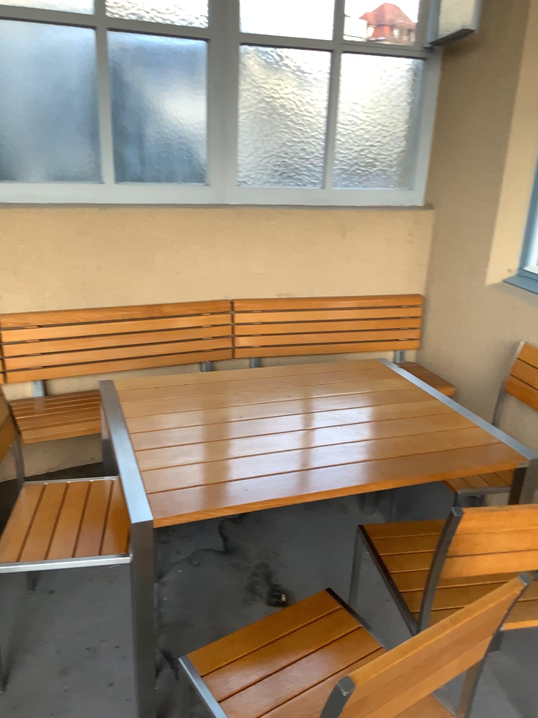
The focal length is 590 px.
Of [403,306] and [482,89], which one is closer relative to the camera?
[482,89]

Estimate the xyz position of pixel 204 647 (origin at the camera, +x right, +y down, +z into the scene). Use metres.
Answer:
(-0.15, 0.70, 1.40)

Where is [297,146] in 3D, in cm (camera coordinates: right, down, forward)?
(15, -107, 310)

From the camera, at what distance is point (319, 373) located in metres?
2.31

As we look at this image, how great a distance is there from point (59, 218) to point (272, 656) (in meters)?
2.03

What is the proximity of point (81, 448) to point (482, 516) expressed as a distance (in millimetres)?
1780

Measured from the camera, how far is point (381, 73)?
3.24 m

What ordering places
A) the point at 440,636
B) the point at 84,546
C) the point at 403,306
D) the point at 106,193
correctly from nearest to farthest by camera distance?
1. the point at 440,636
2. the point at 84,546
3. the point at 106,193
4. the point at 403,306

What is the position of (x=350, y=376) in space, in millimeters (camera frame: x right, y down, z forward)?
(318, 95, 2293)

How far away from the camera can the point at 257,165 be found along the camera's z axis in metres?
3.07

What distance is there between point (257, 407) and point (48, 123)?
166cm

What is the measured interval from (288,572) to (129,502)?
3.47 feet

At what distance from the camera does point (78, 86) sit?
2.64 m

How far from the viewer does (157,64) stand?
2748 mm

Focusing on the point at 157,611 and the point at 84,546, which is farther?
the point at 157,611

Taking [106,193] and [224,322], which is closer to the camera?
[106,193]

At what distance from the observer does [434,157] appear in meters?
3.12

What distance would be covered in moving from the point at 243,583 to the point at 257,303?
1.39 metres

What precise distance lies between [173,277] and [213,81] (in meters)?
0.95

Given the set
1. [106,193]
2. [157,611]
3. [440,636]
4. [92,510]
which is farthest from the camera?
[106,193]

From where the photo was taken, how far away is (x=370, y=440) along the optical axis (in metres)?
1.81

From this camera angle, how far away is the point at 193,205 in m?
2.85

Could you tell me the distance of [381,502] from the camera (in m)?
2.73
